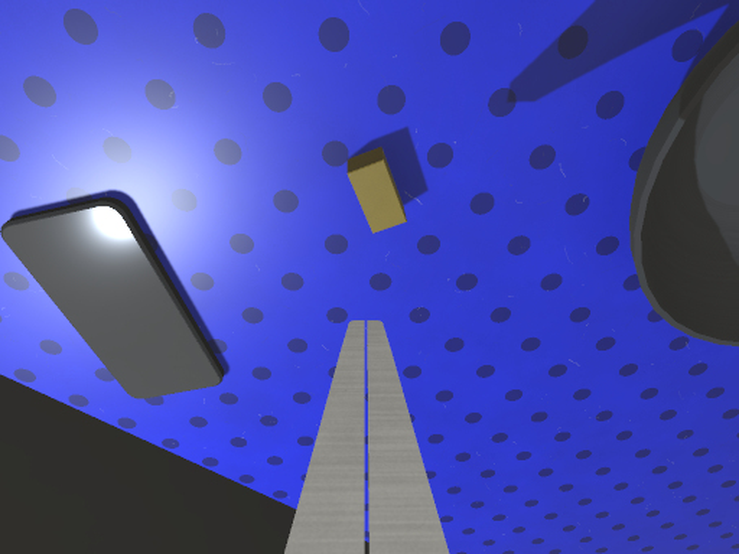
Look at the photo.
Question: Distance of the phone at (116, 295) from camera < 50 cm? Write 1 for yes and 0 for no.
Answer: 1

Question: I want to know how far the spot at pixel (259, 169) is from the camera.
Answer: 22.9 cm.

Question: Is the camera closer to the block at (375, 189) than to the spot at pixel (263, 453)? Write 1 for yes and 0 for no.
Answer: 1

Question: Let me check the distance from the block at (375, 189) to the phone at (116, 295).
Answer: 16.4 cm.

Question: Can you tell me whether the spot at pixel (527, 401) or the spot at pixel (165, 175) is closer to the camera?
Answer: The spot at pixel (165, 175).

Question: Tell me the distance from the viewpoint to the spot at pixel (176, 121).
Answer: 21.4 cm.

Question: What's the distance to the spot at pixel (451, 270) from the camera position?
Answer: 27.1 cm.

